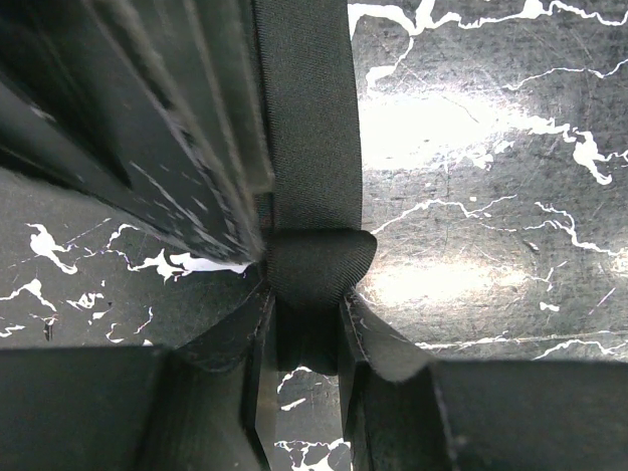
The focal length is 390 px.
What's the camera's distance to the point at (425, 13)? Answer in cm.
around 13.6 cm
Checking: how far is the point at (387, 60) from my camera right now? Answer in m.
around 0.139 m
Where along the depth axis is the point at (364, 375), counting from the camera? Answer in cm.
around 7.8 cm
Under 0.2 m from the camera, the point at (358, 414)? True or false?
true
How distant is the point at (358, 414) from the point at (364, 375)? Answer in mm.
around 16 mm
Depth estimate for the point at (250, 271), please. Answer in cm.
around 15.3 cm
